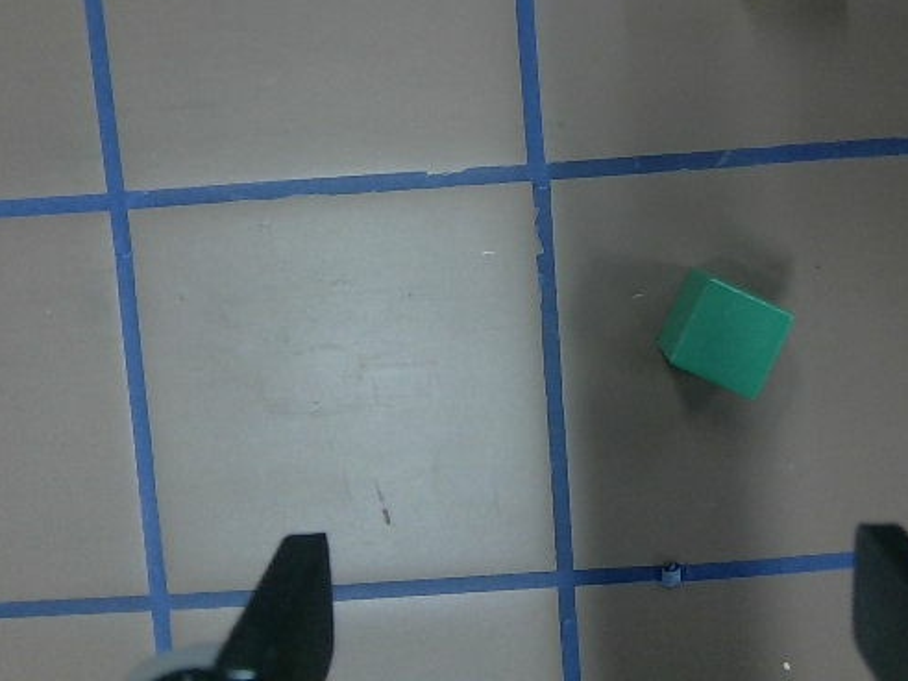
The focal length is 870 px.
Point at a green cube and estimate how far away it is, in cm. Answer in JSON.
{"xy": [725, 334], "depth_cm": 44.1}
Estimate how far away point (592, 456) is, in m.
0.500
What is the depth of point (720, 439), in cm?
49.9
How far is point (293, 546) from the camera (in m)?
0.133
